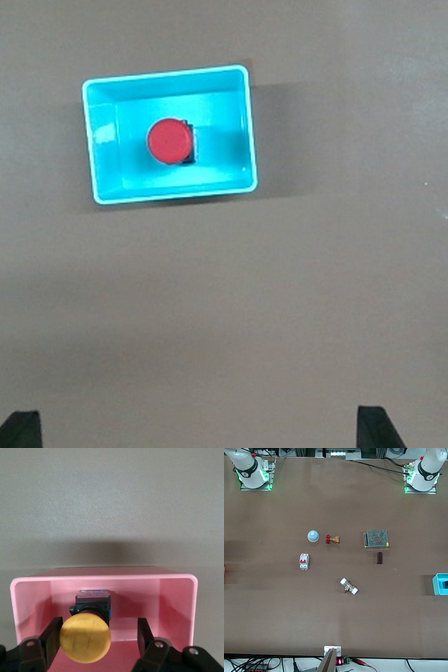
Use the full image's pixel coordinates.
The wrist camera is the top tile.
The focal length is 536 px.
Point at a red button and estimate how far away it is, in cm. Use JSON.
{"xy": [170, 142], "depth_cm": 45.8}
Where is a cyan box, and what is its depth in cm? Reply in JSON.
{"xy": [103, 167], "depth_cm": 49.8}
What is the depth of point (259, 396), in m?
0.557
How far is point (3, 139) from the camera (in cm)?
54.3
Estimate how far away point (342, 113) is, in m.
0.531
